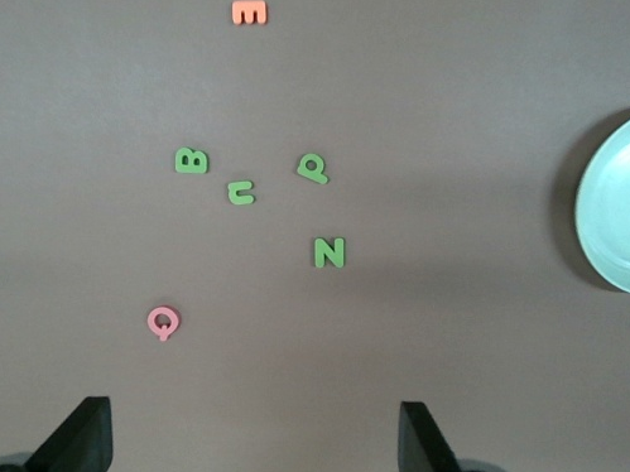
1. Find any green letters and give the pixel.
column 235, row 192
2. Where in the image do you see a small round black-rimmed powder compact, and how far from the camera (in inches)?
This photo doesn't show any small round black-rimmed powder compact.
